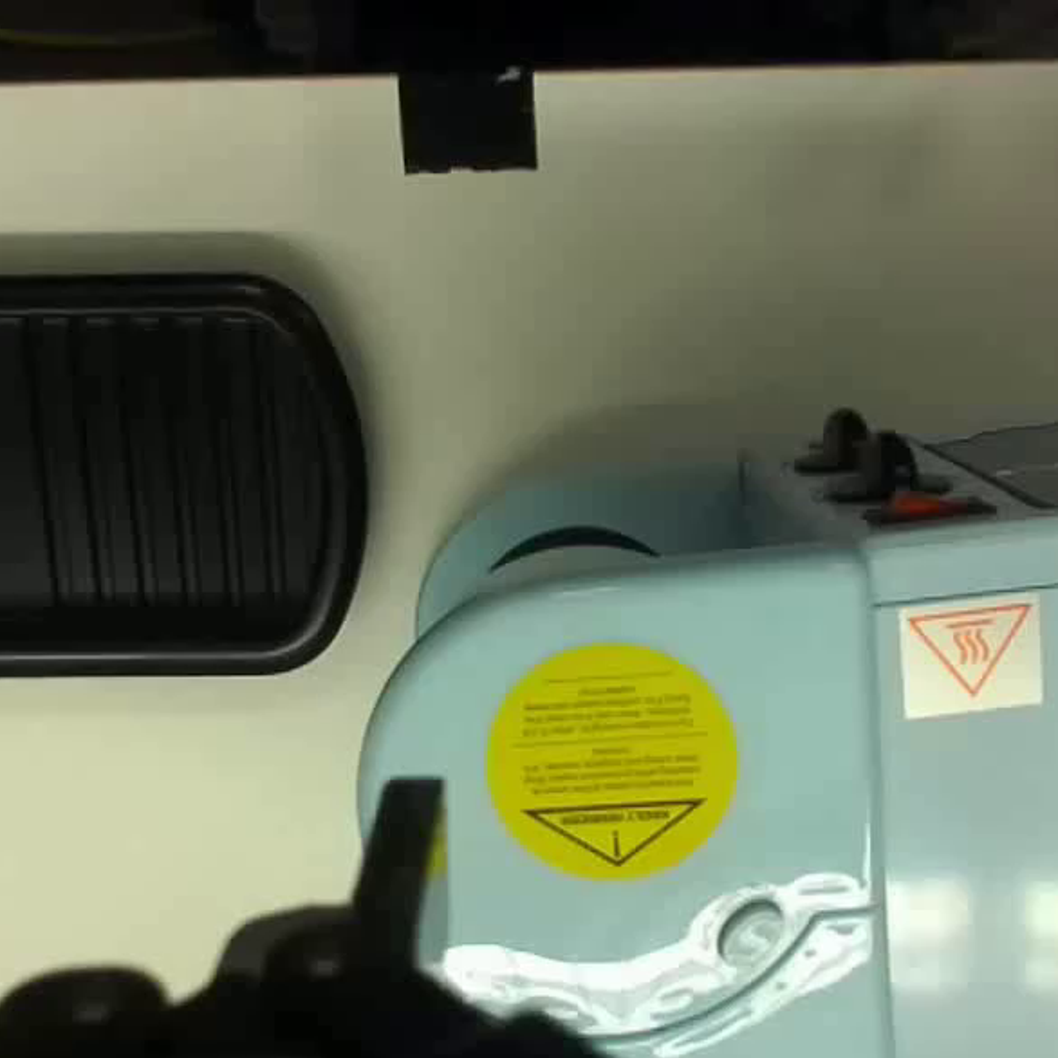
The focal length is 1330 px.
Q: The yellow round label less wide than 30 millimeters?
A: No.
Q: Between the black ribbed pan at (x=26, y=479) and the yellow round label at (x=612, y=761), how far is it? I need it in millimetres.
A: 318 millimeters.
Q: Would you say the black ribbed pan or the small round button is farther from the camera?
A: The black ribbed pan.
